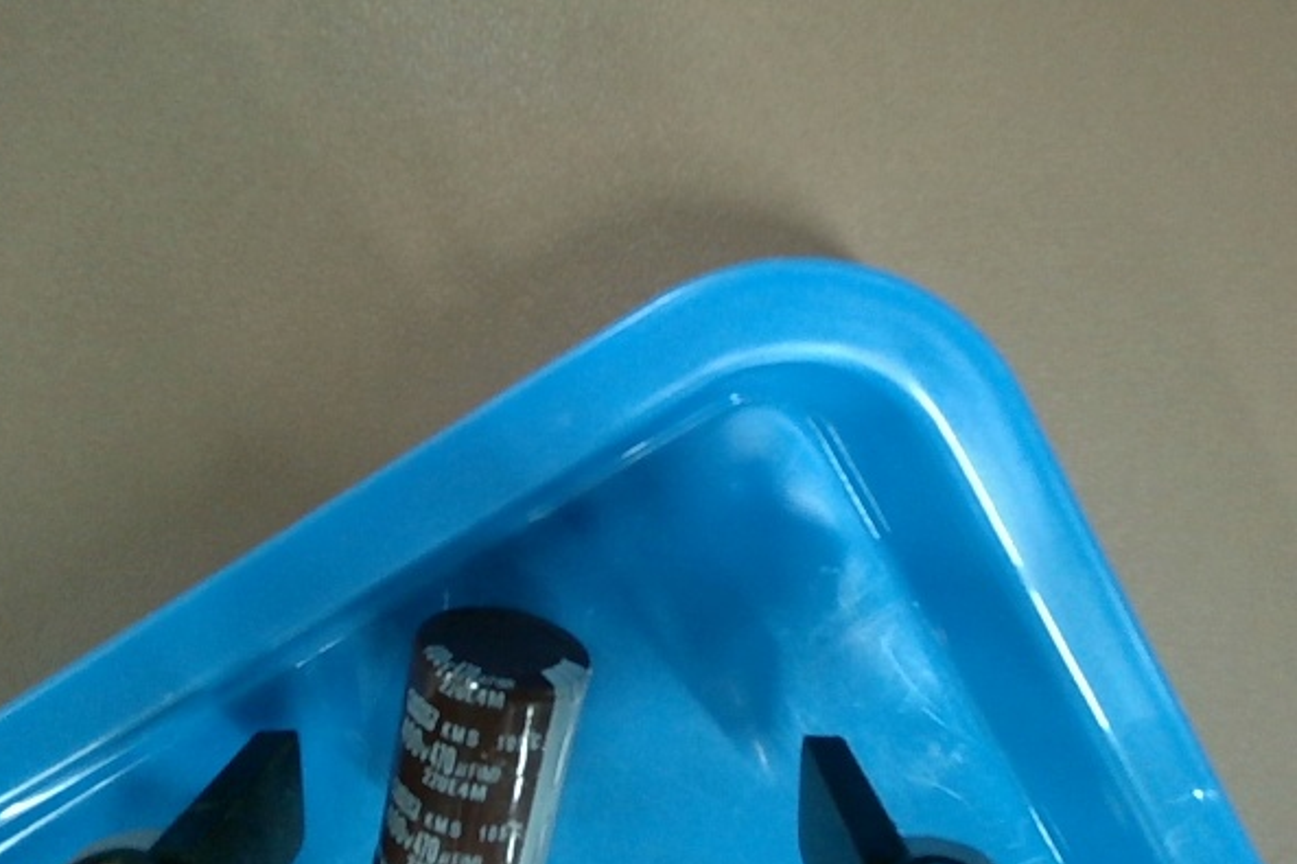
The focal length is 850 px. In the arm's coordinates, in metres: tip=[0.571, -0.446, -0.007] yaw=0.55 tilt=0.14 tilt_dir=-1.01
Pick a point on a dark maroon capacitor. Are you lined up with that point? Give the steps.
Dark maroon capacitor: at (497, 681)
Where the gripper would land: (550, 782)
Offset right in the image ≈ -0.004 m
Offset up in the image ≈ 0.037 m
Image right, in the arm's axes = (cos(yaw), sin(yaw)) = (cos(0.55), sin(0.55)) = (0.853, 0.523)
Image up, in the arm's axes = (-sin(yaw), cos(yaw)) = (-0.523, 0.853)
Move = offset right · image right + offset up · image up = -0.004 · (0.853, 0.523) + 0.037 · (-0.523, 0.853) = (-0.023, 0.029) m
Target = tip + move = (0.571, -0.446) + (-0.023, 0.029) = (0.548, -0.417) m
Length of the move = √((-0.023)² + 0.029²) = 0.037 m
Lined up (within 0.02 m)? 0.037 ≥ 0.02, so no
